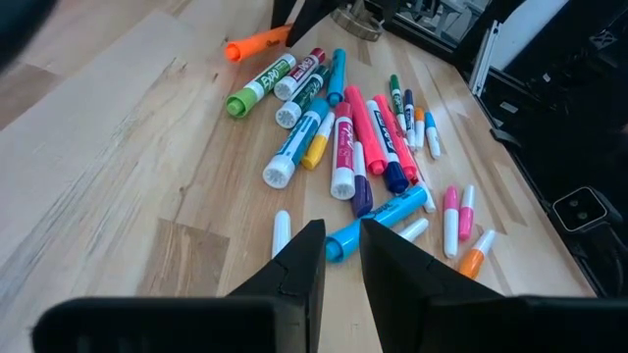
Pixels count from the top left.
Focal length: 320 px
| the light-blue marker at (395, 210) left/right from fingers | right: 0.05 m |
| gripper aim correction toward the green marker at (245, 98) | left: 0.07 m / up: 0.03 m |
| the light blue marker at (278, 173) sideways distance from gripper | left: 0.04 m |
| the green marker at (245, 98) approach-axis distance ahead of gripper | 0.16 m |
